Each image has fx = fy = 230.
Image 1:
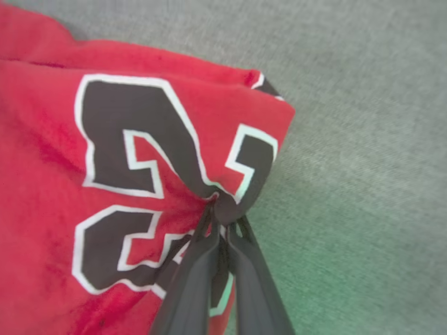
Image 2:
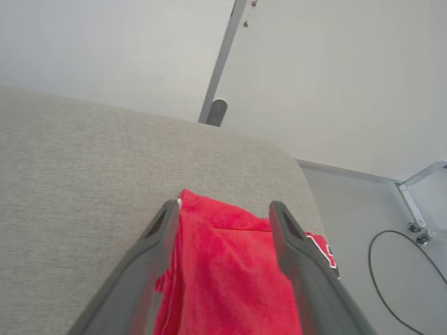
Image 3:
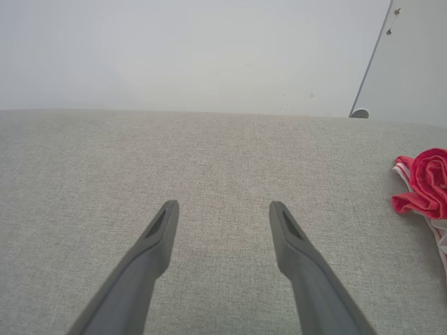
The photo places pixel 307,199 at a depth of 233mm.
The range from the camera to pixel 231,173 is 260mm.
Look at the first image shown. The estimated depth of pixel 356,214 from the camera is 101mm.
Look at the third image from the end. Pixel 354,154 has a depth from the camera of 102mm.
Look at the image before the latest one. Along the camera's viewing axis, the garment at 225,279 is 187mm out.
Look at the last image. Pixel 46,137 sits 333mm from the camera.
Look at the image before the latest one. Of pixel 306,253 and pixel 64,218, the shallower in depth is pixel 306,253.
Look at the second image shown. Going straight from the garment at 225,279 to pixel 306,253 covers 129mm.
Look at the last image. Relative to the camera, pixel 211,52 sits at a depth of 498mm.
